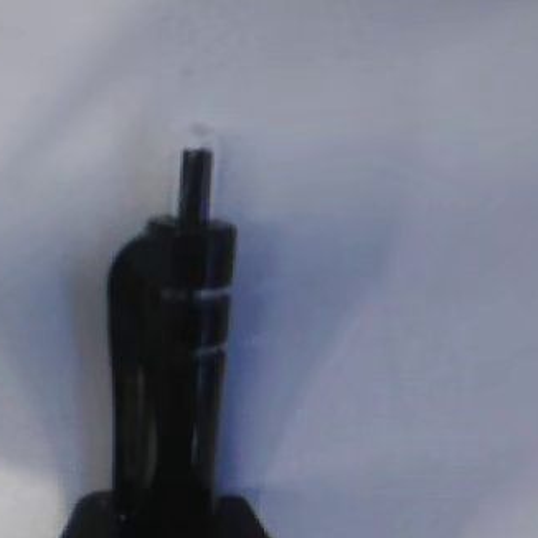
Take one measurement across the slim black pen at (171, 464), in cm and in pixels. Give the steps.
Physical span ≈ 1.4 cm
Edges: (115, 459), (213, 468)
Span in pixels = √((213 - 115)² + (468 - 459)²) = 98 px
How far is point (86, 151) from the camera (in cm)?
10.7
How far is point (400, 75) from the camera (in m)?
0.106
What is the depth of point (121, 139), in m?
0.107
